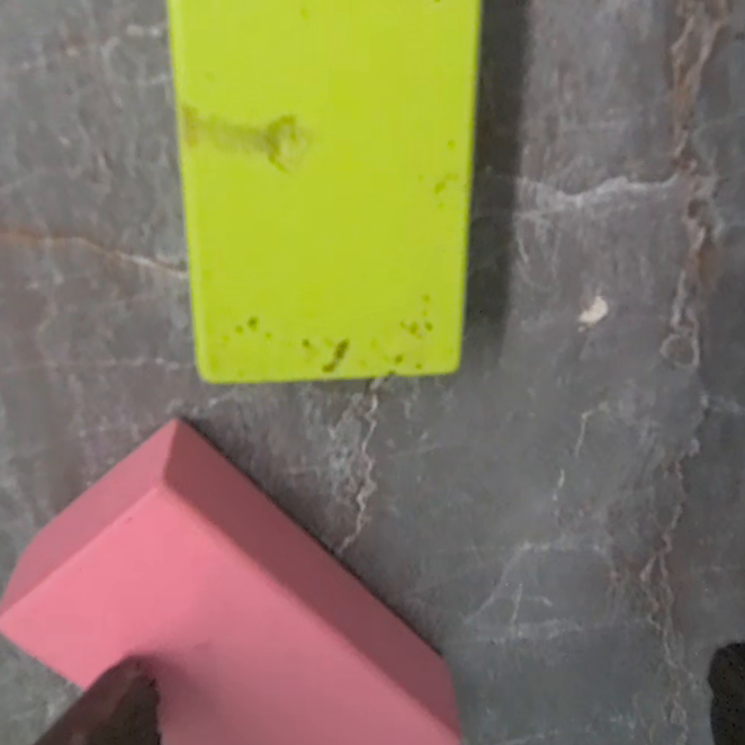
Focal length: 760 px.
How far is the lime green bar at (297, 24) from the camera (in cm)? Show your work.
True size ≈ 2.9 cm
Edge pixels: (168, 29), (479, 18)
Size in pixels = √((479 − 168)² + (29 − 18)²) = 311 px
Depth = focal length × true size ÷ size in pixels = 760 × 2.9 ÷ 311 = 7.1 cm
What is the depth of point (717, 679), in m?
0.093
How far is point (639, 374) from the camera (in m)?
0.109
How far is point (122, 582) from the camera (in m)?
0.091
